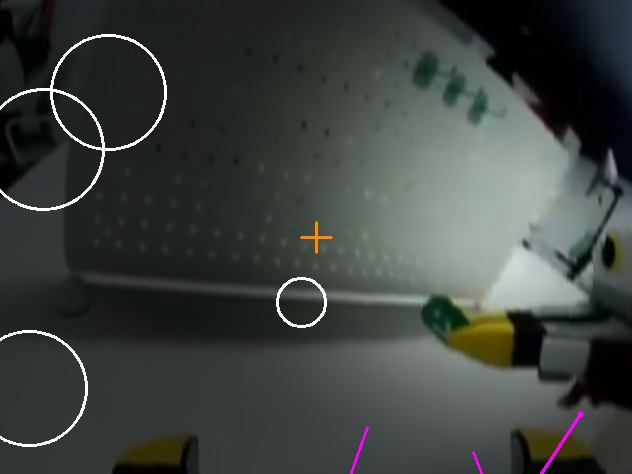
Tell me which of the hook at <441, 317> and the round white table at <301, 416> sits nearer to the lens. the hook
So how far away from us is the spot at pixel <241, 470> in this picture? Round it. 19 centimetres
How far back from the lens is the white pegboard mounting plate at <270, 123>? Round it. 30 centimetres
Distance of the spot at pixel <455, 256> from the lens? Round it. 50 centimetres
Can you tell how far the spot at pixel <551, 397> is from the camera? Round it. 39 centimetres
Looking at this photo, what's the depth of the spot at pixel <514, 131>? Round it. 41 centimetres
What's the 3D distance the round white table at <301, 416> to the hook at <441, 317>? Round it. 15 centimetres
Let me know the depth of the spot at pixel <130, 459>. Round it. 7 centimetres
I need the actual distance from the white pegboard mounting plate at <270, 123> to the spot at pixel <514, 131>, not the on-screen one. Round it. 35 centimetres
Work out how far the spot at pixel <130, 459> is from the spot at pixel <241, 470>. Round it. 15 centimetres
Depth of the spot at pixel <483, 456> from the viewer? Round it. 25 centimetres
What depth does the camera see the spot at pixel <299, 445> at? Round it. 22 centimetres
